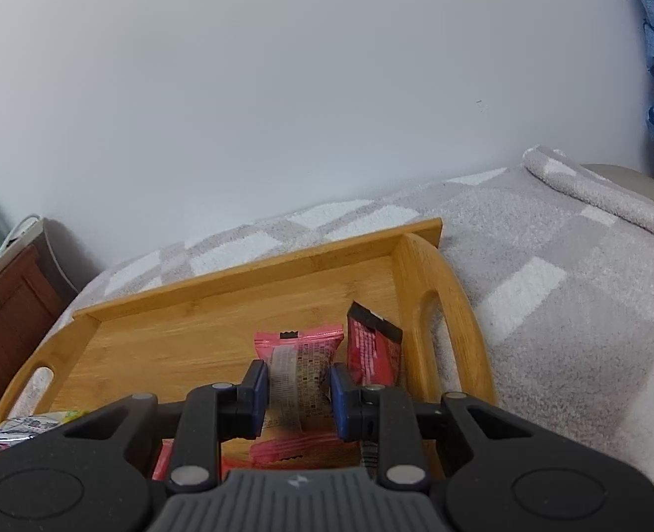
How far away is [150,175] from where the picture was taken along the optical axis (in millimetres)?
473

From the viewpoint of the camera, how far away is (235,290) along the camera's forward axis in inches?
11.69

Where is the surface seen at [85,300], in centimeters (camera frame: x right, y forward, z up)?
(-35.0, 45.4, -4.8)

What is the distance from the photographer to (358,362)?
169 millimetres

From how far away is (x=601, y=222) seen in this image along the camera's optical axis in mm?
249

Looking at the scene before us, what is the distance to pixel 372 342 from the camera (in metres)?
0.178

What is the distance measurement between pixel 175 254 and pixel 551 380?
0.445 m

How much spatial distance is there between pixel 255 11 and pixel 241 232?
27.3 centimetres

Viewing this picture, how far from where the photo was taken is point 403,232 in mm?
263

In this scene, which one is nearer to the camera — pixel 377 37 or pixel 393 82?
pixel 377 37

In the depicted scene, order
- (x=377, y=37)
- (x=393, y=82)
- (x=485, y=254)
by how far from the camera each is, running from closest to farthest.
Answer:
(x=485, y=254)
(x=377, y=37)
(x=393, y=82)

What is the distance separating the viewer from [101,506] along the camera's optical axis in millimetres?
40

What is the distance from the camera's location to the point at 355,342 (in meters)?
0.178

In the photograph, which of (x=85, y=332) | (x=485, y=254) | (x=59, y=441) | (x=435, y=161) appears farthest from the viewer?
(x=435, y=161)

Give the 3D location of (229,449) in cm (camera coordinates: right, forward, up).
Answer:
(-4.9, 16.9, -9.4)

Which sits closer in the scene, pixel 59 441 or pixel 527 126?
pixel 59 441

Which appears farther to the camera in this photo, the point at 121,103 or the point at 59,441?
the point at 121,103

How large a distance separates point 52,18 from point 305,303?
0.531 metres

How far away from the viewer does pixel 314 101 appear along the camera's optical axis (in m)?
0.405

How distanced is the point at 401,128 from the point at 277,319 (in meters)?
0.287

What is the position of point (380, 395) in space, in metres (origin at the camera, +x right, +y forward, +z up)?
(0.015, 0.095, -0.035)

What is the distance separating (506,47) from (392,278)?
322 millimetres

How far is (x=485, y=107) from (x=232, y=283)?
349 millimetres
